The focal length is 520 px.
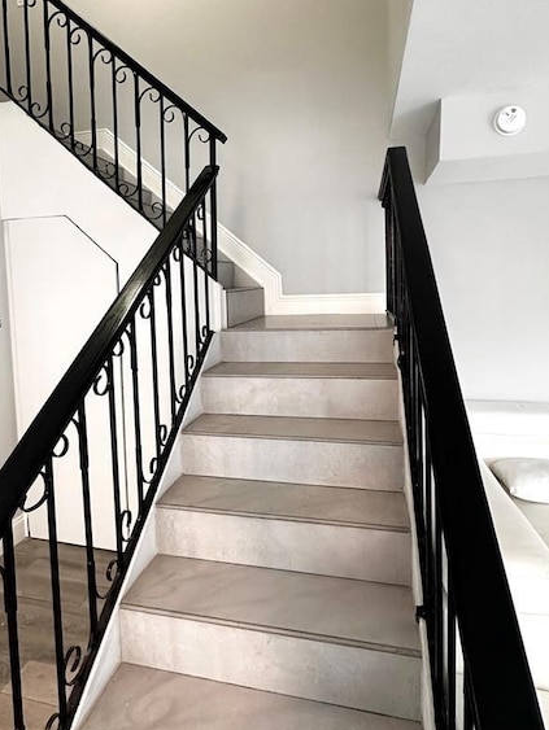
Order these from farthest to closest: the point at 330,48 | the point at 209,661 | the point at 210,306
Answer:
the point at 330,48 > the point at 210,306 > the point at 209,661

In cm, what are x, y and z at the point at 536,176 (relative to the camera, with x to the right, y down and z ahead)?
(171, -125, 341)

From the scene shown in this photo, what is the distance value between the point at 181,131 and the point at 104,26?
1.06 metres

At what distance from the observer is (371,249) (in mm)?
3725

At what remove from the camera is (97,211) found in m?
2.71

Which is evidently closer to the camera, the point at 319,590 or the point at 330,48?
the point at 319,590

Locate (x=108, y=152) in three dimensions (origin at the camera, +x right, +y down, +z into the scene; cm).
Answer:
(-132, -170, 394)

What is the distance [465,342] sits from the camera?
3.66m

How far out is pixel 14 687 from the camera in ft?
3.98

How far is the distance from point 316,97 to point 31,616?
3.55m

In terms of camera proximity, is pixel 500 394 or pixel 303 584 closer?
pixel 303 584

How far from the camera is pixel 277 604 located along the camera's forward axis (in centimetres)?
164

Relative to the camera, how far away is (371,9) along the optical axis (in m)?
3.38

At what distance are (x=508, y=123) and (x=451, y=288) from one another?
1.24m

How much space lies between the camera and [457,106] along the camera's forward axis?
8.65ft

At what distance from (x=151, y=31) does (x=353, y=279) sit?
2.45 m

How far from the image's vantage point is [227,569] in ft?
6.00

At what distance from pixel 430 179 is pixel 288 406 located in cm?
195

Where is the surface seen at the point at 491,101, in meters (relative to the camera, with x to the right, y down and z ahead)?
(1.10, -1.35, 2.60)

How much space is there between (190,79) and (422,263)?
10.5ft

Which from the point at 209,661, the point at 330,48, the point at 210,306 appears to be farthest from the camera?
the point at 330,48

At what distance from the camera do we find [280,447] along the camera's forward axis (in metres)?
2.04

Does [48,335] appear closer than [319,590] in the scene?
No
